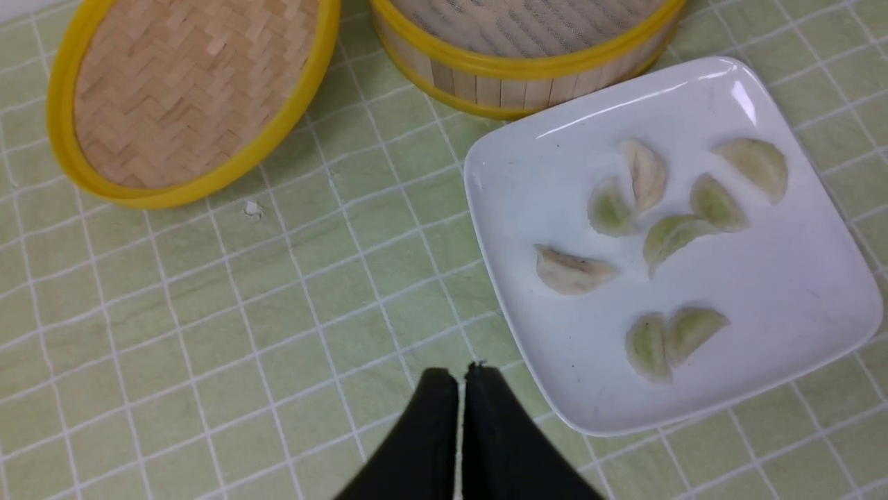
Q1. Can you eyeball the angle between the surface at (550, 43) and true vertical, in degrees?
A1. 88

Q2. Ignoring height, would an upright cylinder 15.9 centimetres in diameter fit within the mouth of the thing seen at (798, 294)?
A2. yes

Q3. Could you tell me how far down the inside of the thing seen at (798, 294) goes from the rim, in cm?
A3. 1.6

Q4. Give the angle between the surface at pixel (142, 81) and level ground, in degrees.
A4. 6

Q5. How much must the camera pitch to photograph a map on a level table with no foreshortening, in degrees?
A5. 18

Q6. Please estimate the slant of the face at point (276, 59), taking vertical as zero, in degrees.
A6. 59

